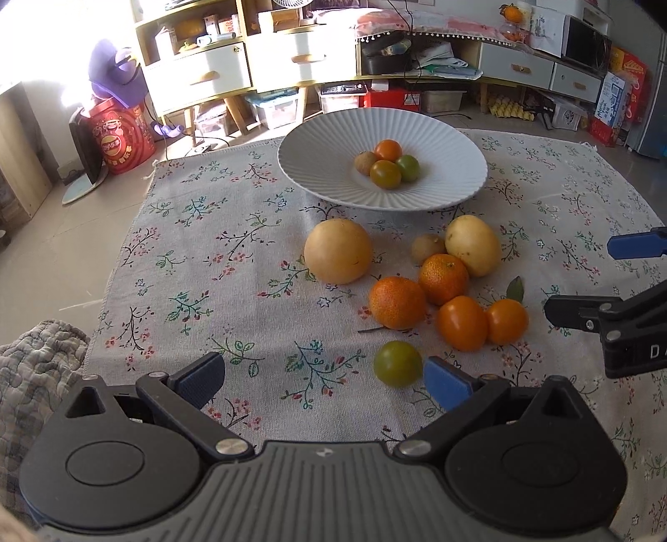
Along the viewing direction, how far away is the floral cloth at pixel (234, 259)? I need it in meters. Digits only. 0.250
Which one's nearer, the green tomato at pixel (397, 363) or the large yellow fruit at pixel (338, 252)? green tomato
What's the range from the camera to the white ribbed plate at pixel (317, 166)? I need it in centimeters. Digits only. 29.5
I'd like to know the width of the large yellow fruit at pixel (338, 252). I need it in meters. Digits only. 0.049
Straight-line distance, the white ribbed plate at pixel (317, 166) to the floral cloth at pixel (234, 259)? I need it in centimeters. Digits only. 12.6
